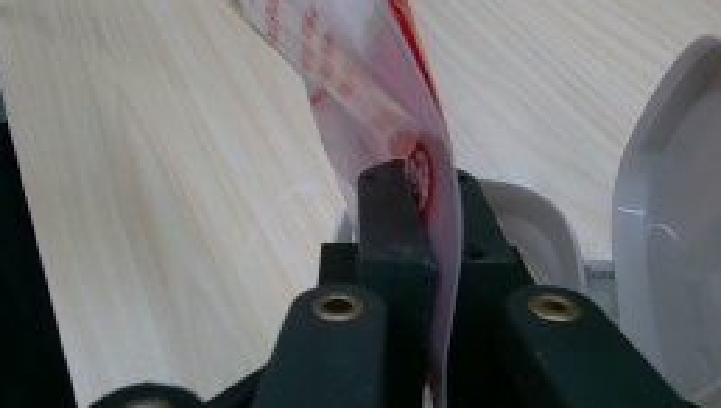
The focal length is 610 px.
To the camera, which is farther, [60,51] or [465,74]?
[60,51]

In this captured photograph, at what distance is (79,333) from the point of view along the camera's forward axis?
28.9 cm

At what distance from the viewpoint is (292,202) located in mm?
317

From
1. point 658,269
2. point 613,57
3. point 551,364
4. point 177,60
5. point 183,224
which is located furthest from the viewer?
point 177,60

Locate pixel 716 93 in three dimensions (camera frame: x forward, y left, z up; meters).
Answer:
(0.129, -0.077, 0.024)

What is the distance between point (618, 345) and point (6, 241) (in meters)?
0.439

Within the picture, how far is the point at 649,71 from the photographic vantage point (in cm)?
34.4

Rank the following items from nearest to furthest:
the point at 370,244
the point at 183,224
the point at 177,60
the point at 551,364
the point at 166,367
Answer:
the point at 551,364 < the point at 370,244 < the point at 166,367 < the point at 183,224 < the point at 177,60

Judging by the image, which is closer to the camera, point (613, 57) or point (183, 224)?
point (183, 224)

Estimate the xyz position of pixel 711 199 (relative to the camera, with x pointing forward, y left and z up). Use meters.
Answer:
(0.132, -0.076, 0.001)

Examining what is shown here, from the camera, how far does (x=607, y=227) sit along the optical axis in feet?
0.970

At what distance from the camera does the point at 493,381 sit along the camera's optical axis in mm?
82

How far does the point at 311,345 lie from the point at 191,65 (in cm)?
34.1

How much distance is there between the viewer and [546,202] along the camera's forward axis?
184 mm

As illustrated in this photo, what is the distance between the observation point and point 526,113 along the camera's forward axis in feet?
1.098

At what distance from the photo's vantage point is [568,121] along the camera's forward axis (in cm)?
33.0

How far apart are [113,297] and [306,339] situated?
259 millimetres

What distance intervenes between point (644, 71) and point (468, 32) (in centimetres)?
10.4

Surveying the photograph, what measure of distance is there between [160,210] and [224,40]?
12.8 centimetres

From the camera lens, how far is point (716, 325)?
12.3 cm

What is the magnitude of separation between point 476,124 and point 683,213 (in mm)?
196

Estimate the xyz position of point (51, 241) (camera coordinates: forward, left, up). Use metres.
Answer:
(0.318, 0.162, -0.020)

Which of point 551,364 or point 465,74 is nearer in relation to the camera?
point 551,364
